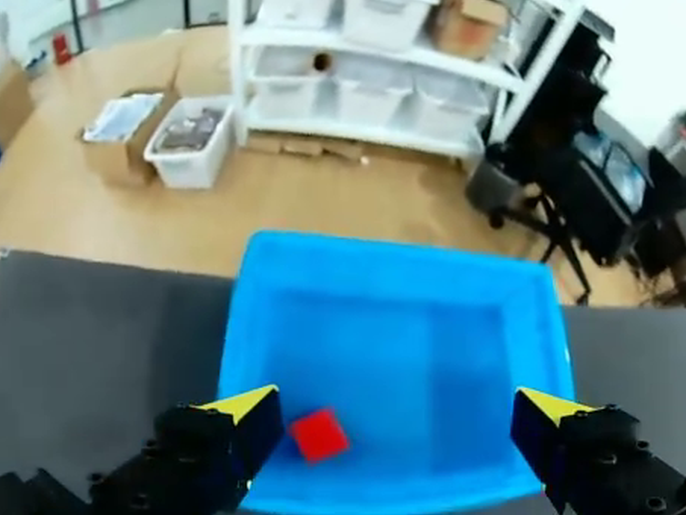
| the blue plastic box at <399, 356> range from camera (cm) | 24.1 |
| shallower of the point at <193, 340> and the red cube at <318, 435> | red cube at <318, 435> |
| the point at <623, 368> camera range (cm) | 24.9 |
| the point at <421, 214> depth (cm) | 128.0 |
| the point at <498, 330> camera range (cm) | 25.7 |
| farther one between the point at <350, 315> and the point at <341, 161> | point at <341, 161> |
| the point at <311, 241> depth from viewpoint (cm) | 20.7 |
